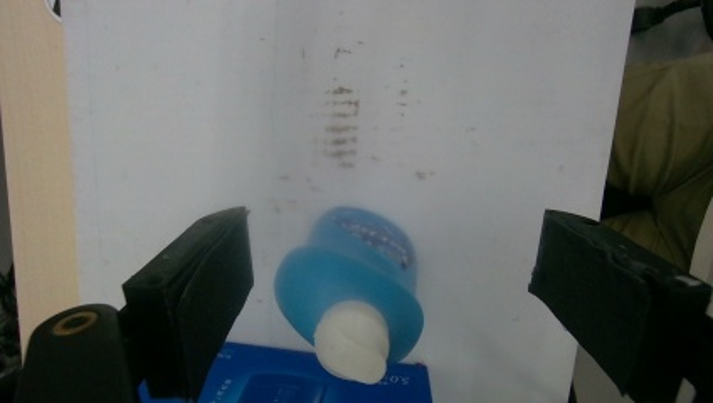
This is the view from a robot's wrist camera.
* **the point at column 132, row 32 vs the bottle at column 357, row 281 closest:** The bottle at column 357, row 281
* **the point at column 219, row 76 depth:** 336 mm
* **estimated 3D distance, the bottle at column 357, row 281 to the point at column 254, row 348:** 232 mm
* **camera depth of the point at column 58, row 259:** 381 mm
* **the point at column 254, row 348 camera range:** 361 mm
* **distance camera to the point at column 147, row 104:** 346 mm
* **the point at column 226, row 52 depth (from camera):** 333 mm
